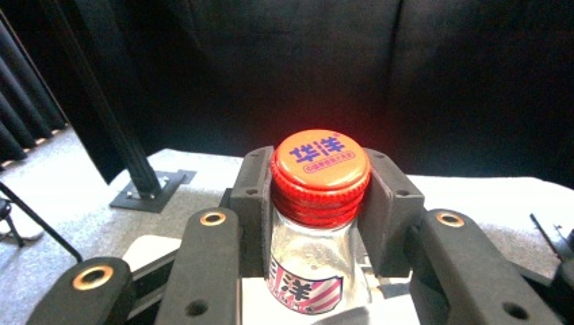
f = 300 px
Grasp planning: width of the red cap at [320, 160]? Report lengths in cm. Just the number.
2.8
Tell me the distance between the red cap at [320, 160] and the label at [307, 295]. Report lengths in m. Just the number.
0.044
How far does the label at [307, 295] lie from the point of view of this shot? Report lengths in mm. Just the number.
95
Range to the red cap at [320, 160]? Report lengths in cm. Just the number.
9.2
